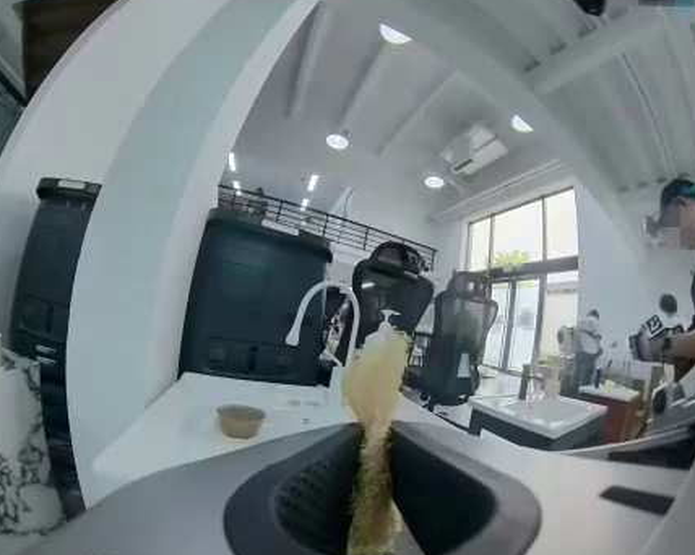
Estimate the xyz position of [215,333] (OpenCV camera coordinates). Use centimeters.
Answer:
(-44.2, 17.7, 75.7)

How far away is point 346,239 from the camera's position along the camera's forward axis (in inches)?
239.18

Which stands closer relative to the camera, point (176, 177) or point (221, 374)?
point (176, 177)

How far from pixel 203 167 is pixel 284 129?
610.0 cm

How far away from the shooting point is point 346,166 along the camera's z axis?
19.917 ft

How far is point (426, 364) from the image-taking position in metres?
1.416

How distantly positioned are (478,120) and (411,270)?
5.006 metres

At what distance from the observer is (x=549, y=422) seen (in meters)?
0.600

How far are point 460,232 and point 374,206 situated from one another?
8.192 ft

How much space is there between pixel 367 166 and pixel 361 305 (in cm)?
599.0

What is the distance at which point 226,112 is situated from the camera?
583 millimetres

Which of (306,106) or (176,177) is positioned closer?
(176,177)

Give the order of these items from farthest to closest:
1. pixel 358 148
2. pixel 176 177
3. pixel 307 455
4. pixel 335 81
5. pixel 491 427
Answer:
pixel 358 148 → pixel 335 81 → pixel 491 427 → pixel 176 177 → pixel 307 455

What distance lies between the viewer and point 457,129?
4.651 meters

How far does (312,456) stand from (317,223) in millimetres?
6129

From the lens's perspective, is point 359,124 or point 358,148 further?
point 358,148

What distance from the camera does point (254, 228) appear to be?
0.806 meters

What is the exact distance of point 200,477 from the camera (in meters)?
0.054

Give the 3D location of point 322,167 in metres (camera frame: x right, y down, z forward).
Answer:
(-0.649, -2.724, 5.927)

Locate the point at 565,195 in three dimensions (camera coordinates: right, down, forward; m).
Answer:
(4.363, -1.831, 3.797)

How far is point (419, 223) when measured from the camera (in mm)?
6711

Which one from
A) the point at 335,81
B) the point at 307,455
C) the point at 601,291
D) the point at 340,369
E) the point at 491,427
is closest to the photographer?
the point at 307,455

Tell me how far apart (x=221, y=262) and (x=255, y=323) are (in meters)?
0.238
